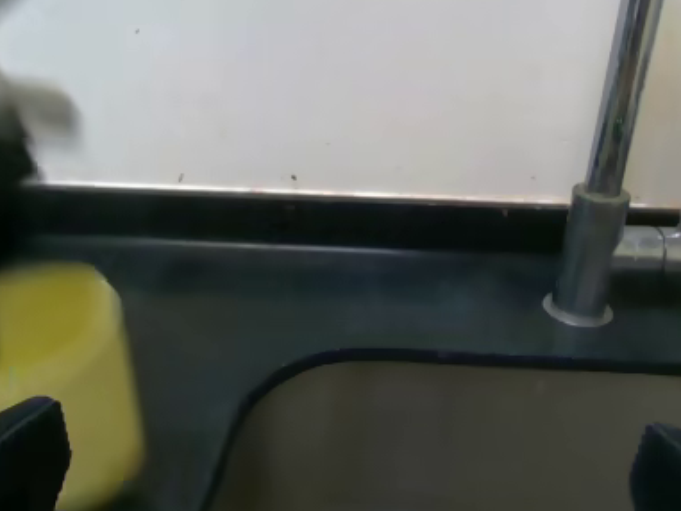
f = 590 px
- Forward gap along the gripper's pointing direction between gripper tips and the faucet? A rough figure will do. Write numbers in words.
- Two hundred eighty-three millimetres.
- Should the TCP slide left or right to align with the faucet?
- Right.
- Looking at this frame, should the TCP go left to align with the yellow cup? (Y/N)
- Y.
